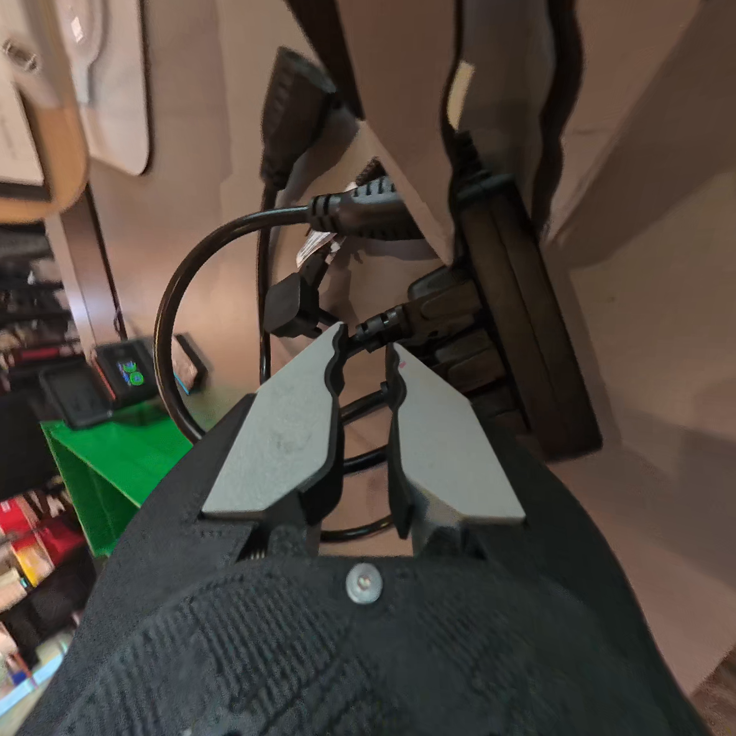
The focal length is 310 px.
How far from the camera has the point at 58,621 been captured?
1711mm

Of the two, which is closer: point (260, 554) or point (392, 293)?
point (260, 554)

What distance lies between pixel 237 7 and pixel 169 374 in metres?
0.221

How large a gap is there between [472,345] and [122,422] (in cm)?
42.6

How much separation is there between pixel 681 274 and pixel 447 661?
15.5 cm

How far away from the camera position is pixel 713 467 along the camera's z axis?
131 millimetres

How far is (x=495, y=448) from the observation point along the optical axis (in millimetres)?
79

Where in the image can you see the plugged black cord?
(382,322)

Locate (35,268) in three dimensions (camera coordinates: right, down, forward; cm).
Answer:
(-225.5, -67.7, 209.4)

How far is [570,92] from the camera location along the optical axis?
7.8 centimetres

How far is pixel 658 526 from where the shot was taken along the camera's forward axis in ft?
0.488

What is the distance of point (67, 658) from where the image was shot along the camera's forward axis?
0.045m

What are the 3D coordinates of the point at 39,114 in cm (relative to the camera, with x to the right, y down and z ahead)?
(-18.3, -14.1, 17.2)

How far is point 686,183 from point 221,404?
1.196ft

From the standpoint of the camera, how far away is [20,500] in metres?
1.982

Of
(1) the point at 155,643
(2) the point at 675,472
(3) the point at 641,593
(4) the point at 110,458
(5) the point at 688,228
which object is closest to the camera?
(1) the point at 155,643

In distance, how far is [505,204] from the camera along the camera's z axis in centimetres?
11.4

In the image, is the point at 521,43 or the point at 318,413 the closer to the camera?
the point at 318,413
